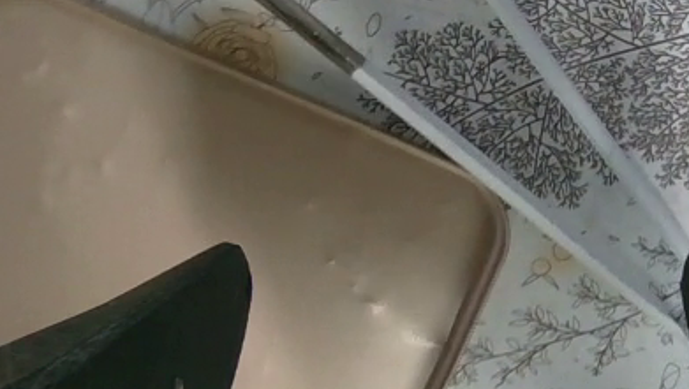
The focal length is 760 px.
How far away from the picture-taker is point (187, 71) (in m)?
0.24

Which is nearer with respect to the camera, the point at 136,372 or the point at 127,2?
the point at 136,372

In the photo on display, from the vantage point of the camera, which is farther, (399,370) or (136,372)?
(399,370)

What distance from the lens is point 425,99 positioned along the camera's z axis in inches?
9.31

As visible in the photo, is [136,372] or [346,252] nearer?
[136,372]

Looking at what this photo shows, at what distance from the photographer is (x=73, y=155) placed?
0.25 meters

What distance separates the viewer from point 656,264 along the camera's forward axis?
0.24 metres

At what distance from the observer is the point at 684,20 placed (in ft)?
0.73

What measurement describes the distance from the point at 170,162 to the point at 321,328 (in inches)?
2.82

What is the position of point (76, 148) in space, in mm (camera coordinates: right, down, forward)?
(-82, -15, 253)

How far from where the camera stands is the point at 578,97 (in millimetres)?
230

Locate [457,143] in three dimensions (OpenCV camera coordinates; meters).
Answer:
(0.036, -0.016, 0.237)

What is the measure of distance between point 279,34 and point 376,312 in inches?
3.70

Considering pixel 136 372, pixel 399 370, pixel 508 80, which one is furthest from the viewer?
pixel 399 370

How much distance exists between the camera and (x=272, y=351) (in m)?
0.26

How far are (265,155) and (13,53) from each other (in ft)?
0.27

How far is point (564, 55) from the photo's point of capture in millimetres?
228

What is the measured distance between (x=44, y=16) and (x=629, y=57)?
179 millimetres

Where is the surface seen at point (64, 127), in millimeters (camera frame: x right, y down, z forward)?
(-85, -21, 252)

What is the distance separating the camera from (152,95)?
0.808ft

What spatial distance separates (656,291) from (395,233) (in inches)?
3.47

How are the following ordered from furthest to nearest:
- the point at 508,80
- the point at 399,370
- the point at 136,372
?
the point at 399,370, the point at 508,80, the point at 136,372

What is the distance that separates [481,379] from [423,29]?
0.12 m
